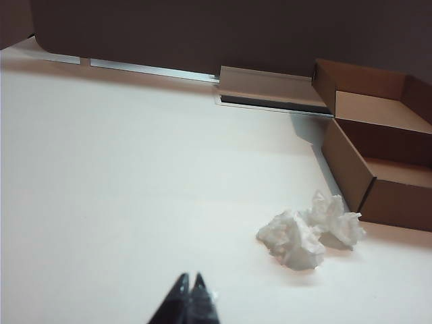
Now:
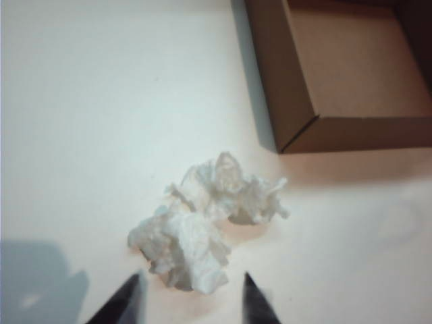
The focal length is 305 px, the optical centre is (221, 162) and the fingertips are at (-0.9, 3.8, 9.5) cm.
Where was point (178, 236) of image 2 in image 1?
[292, 220]
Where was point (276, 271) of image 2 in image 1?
[360, 279]
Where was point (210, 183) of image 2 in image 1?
[307, 218]
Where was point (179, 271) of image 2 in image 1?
[290, 248]
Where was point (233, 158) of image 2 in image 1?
[323, 195]
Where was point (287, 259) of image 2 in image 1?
[369, 274]
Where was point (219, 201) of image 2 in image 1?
[314, 226]
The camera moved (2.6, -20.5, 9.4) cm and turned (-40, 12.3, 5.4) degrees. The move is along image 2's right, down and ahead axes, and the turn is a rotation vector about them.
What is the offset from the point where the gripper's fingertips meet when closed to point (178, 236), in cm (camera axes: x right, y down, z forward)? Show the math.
Same point in image 1: (292, 220)
Lens distortion: small
Without the rotation = (292, 220) rotated by (40, -12.3, -5.4) degrees = (222, -13)
Shift in y = -13 - 236 = -249 px
Pixels from centre = -13 - 162 = -175 px
Depth = (focal length * move down - pixels from centre * move ahead) / shift = (305 * (-20.5) - (-175) * 9.4) / (-249) = (-6252.5 - (-1645)) / (-249) = -4607.5 / (-249) = 18.5 cm
Right of the camera = (x - centre x) * depth / focal length = (178 - 221) * 18.5 / 305 = -2.6 cm
Down from the camera = (y - centre y) * depth / focal length = (236 - 162) * 18.5 / 305 = 4.5 cm
Offset = (right, down, depth) - fingertips = (-2.6, 4.5, 18.5) - (-0.9, 3.8, 9.5) = (-1.7, 0.7, 9.0) cm
If I closed now, would that point be between the fingertips? no
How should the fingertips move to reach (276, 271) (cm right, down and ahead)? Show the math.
Same point in image 1: (360, 279)
Lens distortion: small
Without the rotation = (360, 279) rotated by (40, -12.3, -5.4) degrees = (284, 46)
Shift in y = 46 - 271 = -225 px
Pixels from centre = 46 - 162 = -116 px
Depth = (focal length * move down - pixels from centre * move ahead) / shift = (305 * (-20.5) - (-116) * 9.4) / (-225) = (-6252.5 - (-1090.4)) / (-225) = -5162.1 / (-225) = 22.9 cm
Right of the camera = (x - centre x) * depth / focal length = (276 - 221) * 22.9 / 305 = 4.1 cm
Down from the camera = (y - centre y) * depth / focal length = (271 - 162) * 22.9 / 305 = 8.2 cm
Offset = (right, down, depth) - fingertips = (4.1, 8.2, 22.9) - (-0.9, 3.8, 9.5) = (5.0, 4.4, 13.4) cm
If I closed now, would that point be between the fingertips? no
